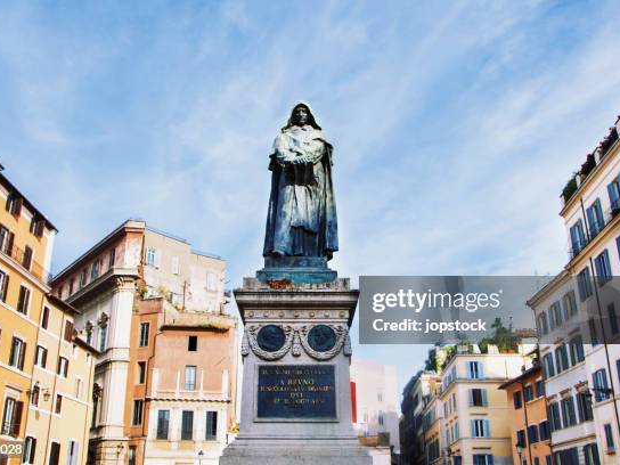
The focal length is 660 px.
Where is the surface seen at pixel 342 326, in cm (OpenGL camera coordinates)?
(60, -174, -1210)

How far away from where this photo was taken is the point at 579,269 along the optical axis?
42.2 metres

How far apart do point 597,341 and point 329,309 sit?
105 ft

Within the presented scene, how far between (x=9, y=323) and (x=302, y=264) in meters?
29.2

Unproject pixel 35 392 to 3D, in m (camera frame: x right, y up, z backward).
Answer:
(-16.74, -9.78, -39.66)

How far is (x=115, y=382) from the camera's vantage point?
175 ft

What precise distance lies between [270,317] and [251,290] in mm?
625

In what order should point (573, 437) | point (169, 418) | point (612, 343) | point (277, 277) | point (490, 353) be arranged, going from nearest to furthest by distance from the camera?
point (277, 277) < point (612, 343) < point (573, 437) < point (169, 418) < point (490, 353)

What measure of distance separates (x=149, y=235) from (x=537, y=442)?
37952mm

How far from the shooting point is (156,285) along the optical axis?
60.3m

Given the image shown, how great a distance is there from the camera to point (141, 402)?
53.1 meters

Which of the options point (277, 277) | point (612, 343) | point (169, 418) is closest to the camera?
point (277, 277)

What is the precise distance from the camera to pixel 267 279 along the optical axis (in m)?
12.8

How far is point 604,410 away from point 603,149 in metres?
15.1

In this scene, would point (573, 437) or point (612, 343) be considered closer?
point (612, 343)

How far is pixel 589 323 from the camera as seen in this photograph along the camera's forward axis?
131 ft

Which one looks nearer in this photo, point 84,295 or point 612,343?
point 612,343

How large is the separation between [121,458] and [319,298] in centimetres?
4468

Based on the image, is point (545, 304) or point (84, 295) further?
point (84, 295)

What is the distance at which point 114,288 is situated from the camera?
187 feet

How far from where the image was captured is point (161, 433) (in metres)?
51.7

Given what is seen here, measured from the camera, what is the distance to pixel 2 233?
37.4m

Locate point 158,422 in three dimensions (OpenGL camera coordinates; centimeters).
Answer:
(-1206, -1515, -5207)
